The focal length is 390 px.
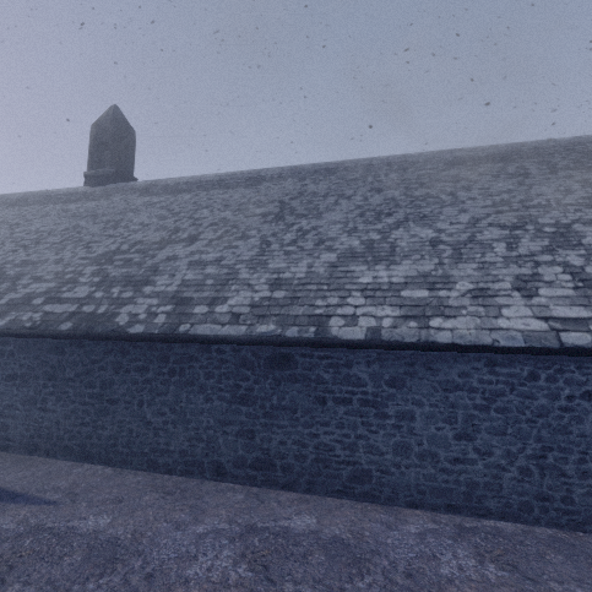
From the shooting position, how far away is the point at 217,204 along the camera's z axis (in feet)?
45.5

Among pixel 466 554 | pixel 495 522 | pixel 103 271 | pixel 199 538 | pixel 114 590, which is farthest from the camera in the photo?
pixel 103 271

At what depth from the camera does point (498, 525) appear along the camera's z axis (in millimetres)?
6585

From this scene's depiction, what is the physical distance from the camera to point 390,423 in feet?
23.9

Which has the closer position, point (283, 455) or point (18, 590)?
point (18, 590)

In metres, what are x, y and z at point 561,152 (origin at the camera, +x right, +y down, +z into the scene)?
(8.19, -4.44, 11.53)

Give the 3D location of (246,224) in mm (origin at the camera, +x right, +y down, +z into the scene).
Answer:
(-1492, -2228, 11918)

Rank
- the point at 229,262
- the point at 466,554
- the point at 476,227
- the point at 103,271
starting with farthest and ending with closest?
the point at 103,271 → the point at 229,262 → the point at 476,227 → the point at 466,554

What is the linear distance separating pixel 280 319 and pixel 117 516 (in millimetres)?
4318

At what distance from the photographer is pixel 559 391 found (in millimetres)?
6505

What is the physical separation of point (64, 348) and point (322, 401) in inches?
250

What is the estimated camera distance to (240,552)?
588cm

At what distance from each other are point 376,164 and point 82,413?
38.2 ft

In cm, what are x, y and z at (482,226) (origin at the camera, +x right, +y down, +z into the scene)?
(454, -173, 932)

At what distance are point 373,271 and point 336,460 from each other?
3946 millimetres

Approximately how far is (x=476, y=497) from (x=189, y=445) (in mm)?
5499

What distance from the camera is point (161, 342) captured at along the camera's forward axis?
29.0 ft

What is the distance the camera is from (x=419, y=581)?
5.25 meters

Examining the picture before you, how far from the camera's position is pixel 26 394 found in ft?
32.3

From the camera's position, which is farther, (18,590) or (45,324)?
(45,324)

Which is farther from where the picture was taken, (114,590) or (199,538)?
(199,538)

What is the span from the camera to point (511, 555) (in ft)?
18.9

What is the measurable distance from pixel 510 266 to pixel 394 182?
542 cm
